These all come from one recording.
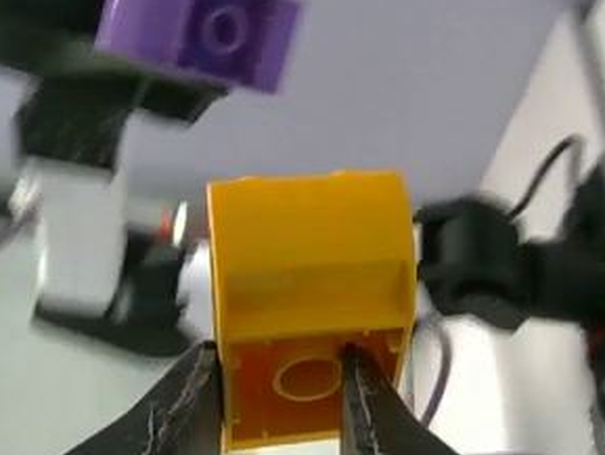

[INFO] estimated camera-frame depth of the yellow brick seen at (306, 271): 12.7 centimetres
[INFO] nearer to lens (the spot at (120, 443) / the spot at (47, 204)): The spot at (120, 443)
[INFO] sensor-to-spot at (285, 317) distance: 13.1 centimetres
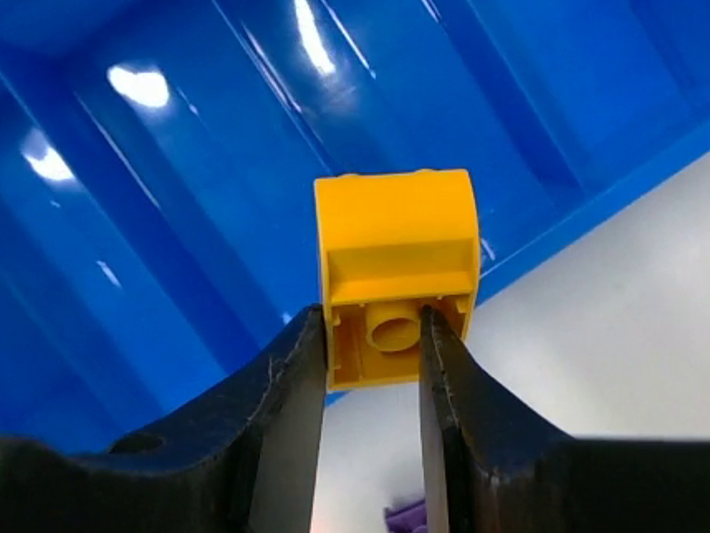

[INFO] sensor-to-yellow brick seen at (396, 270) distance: 13.1 centimetres
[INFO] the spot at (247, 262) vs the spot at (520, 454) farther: The spot at (247, 262)
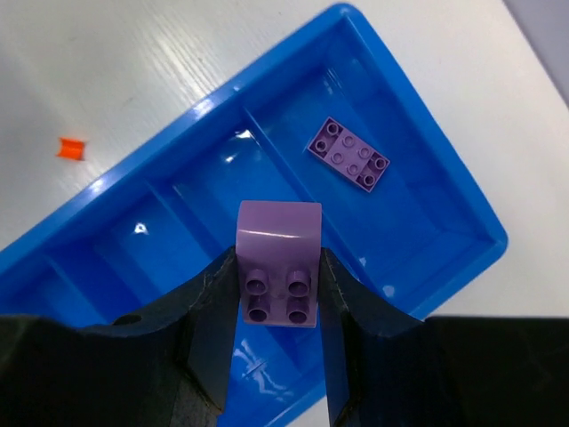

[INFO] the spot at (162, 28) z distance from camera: 28.0 centimetres
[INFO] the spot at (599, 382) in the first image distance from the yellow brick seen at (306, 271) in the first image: 53.6 centimetres
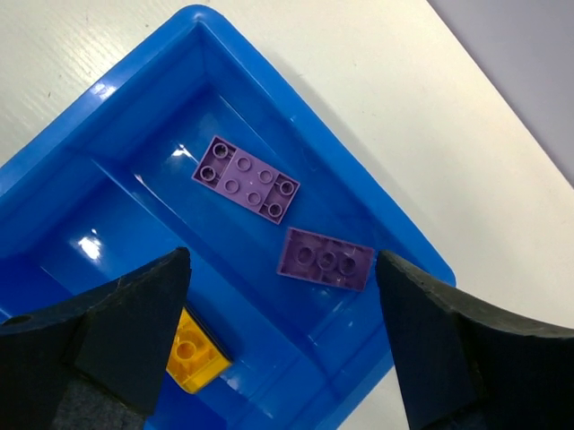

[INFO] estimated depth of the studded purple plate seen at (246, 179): 22.5 centimetres
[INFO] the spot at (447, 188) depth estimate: 28.0 centimetres
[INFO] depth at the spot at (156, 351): 11.6 centimetres
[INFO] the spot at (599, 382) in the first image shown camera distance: 60.3 centimetres
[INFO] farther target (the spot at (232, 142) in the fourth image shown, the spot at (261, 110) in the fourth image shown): The spot at (232, 142) in the fourth image shown
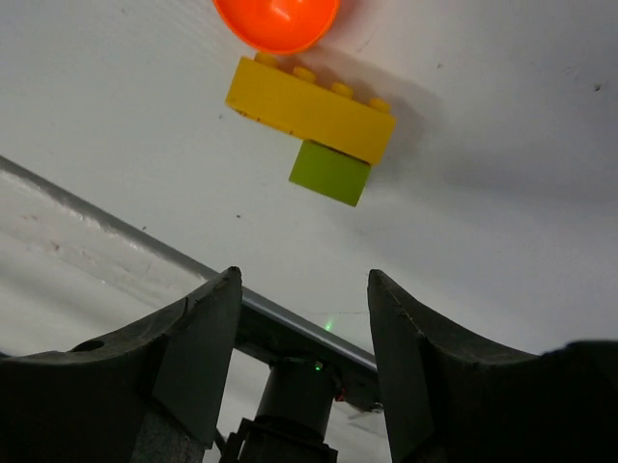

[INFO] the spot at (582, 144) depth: 15.7 centimetres
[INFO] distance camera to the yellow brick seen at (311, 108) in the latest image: 14.5 centimetres
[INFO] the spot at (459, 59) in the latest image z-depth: 14.5 centimetres
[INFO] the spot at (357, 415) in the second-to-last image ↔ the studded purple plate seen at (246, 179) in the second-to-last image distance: 20.5 centimetres
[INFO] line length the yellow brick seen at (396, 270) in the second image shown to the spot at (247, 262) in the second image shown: 20.0 centimetres
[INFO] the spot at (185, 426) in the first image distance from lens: 10.2 centimetres
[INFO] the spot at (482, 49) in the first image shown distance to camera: 82.7 centimetres
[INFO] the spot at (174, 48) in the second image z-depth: 30.5 centimetres
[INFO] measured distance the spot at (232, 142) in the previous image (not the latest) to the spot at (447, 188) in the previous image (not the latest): 17.2 centimetres
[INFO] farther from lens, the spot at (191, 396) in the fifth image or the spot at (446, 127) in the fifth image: The spot at (446, 127) in the fifth image
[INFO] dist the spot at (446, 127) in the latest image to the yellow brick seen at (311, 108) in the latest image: 6.3 centimetres
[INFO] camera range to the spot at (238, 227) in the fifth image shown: 25.3 centimetres
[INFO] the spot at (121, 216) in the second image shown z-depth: 28.4 centimetres
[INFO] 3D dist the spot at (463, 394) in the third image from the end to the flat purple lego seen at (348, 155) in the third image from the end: 26.1 centimetres
